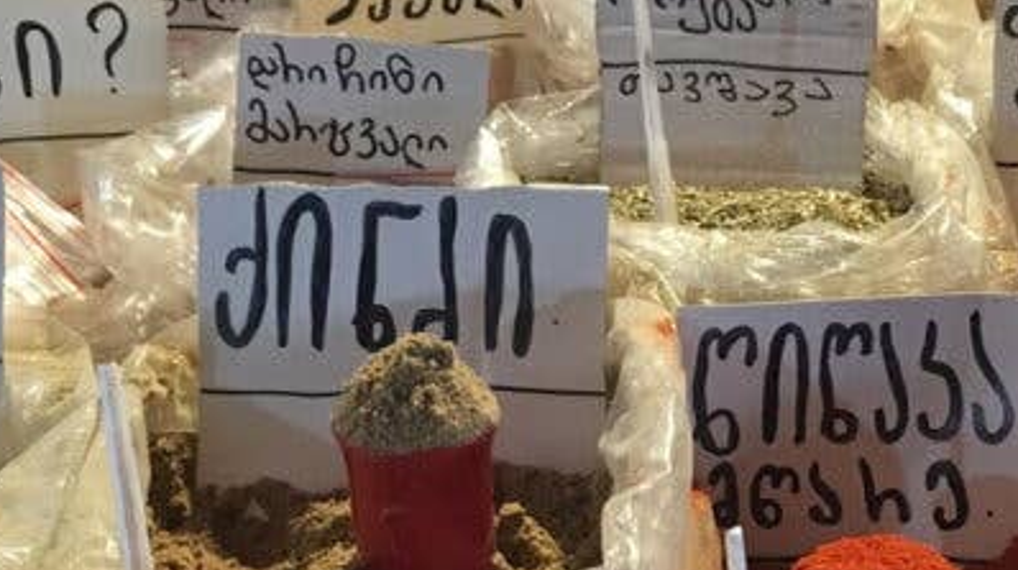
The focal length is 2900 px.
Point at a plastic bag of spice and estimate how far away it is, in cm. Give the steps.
Location: (781, 223)
Edge pixels: (461, 177), (1011, 236)
Size in the image = √((1011 − 461)² + (236 − 177)²) = 553 px
Physical size ≈ 30.6 cm
Distance from the camera = focal length × physical size ÷ size in the image = 2900 × 30.6 ÷ 553 = 160.5 cm
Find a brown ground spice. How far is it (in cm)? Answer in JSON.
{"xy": [310, 566], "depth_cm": 128.6}
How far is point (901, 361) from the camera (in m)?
1.346
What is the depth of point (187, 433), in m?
1.397
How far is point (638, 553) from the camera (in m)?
1.245
